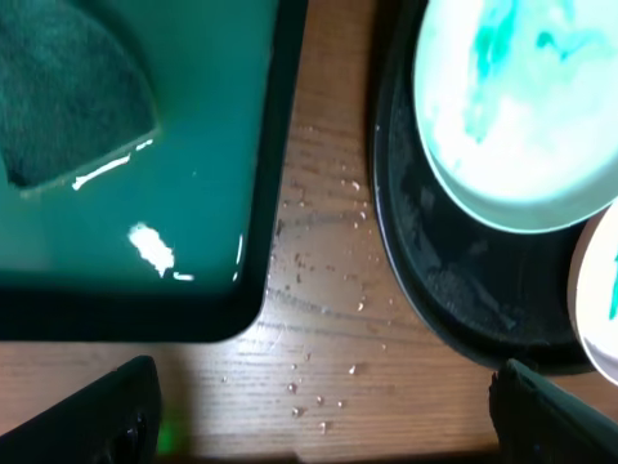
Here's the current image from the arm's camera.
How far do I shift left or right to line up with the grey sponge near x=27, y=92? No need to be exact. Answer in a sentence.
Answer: Compared with the fingertips, the grey sponge near x=27, y=92 sits off to the side by 12 cm left.
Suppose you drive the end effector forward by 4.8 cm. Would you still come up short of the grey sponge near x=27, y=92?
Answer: Yes.
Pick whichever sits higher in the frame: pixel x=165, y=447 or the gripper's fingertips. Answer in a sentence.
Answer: In the frame, the gripper's fingertips appear higher than pixel x=165, y=447.
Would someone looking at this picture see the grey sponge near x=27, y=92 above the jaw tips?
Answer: Yes.
